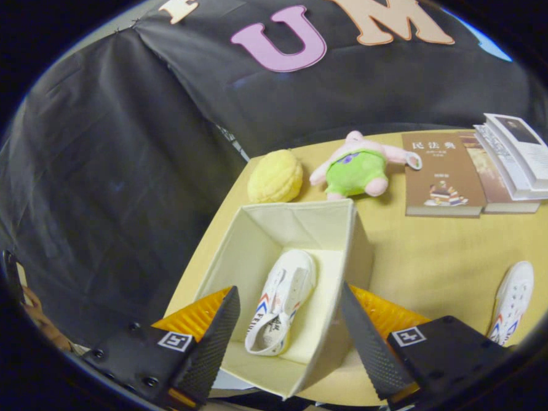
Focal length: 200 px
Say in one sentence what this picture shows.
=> A two-jawed gripper is held over an open cream fabric bin with a white shoe inside, on a table that also holds plush items, books and another shoe.
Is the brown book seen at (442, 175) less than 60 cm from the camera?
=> yes
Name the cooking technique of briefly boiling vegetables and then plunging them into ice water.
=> Blanching
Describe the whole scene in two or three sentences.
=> A light wood-coloured table stands in front of a black covering decorated with large colourful letters. On the table are an open cream bin with a white shoe in it, a second white shoe, a yellow plush item, a pink and green plush toy, and some books. The black and orange jaws of a gripper reach in from the bottom of the view.
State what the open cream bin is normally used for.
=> It is normally used for storing and organizing household items.
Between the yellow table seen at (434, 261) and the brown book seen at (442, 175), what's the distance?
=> 21 cm
